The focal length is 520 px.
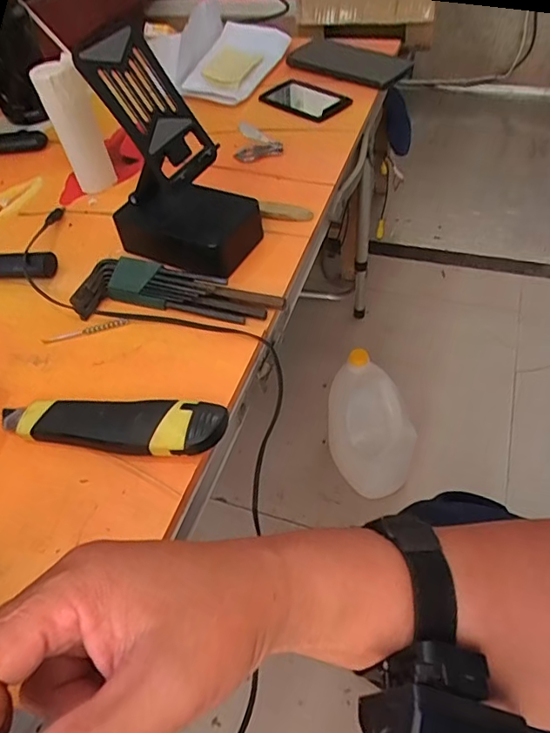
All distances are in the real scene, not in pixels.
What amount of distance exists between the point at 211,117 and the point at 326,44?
10.29 inches

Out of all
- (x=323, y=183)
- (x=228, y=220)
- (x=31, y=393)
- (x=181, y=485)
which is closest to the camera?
(x=181, y=485)

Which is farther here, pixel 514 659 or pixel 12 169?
pixel 12 169

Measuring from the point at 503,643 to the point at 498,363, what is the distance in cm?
85.6

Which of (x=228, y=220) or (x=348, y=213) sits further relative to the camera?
(x=348, y=213)

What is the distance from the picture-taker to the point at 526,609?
0.233m

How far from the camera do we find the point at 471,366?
1.019m

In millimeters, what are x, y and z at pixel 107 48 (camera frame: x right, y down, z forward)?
(-121, -229, 373)

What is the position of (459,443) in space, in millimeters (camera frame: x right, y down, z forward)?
(329, 138, 927)

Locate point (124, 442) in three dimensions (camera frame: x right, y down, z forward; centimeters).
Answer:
(-9.7, 4.9, 33.5)

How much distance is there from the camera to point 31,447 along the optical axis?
0.355 metres

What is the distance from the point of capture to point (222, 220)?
1.485ft

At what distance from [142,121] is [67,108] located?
15.8 centimetres

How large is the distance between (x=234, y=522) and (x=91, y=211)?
0.565 m

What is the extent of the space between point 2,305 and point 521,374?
887 millimetres

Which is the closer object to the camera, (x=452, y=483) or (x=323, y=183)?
(x=323, y=183)

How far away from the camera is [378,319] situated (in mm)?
1148

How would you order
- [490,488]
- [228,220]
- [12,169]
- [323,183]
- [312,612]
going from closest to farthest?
1. [312,612]
2. [228,220]
3. [323,183]
4. [12,169]
5. [490,488]

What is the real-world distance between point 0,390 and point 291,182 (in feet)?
1.144

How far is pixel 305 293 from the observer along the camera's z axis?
115.4 cm

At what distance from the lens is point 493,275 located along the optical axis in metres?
1.170

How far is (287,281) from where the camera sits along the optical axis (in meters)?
0.451

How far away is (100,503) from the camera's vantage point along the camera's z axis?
0.326m
